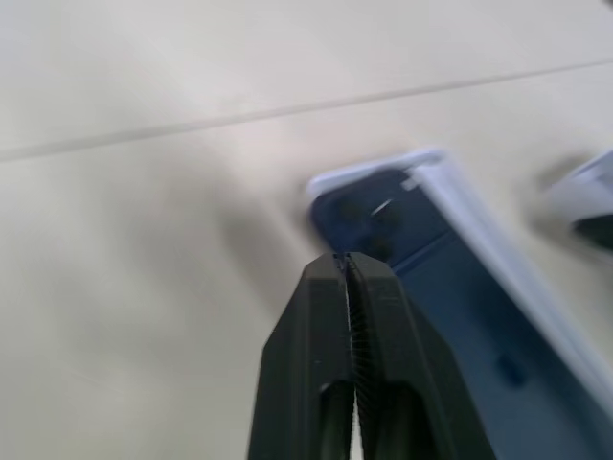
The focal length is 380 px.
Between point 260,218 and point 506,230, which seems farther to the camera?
point 506,230

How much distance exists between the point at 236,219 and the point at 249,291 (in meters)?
0.037

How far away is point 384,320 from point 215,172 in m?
0.143

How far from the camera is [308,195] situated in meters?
0.194

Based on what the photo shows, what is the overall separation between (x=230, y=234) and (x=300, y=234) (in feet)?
0.109

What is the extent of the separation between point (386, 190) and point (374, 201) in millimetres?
13

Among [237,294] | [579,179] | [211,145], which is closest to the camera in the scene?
[237,294]

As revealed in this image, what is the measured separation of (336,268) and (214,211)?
0.352 ft

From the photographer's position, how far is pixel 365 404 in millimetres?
63

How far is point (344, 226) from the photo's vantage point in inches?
7.14

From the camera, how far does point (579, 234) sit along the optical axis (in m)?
0.214

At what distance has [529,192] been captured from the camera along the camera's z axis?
0.836ft

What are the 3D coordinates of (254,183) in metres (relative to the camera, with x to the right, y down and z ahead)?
(-0.026, -0.024, 0.192)

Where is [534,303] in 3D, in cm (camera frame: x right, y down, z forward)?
(12.3, 3.9, 20.1)

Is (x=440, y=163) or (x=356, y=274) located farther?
(x=440, y=163)

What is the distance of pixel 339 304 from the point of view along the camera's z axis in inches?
2.79

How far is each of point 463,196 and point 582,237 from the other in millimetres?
69

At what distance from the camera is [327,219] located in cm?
18.1

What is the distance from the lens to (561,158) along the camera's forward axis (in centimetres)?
28.8

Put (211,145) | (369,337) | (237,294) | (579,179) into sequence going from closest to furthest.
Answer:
(369,337), (237,294), (211,145), (579,179)

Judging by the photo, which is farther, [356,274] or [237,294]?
[237,294]

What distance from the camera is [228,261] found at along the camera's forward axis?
16.7cm

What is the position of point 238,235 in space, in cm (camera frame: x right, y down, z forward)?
(-3.1, 0.2, 17.5)
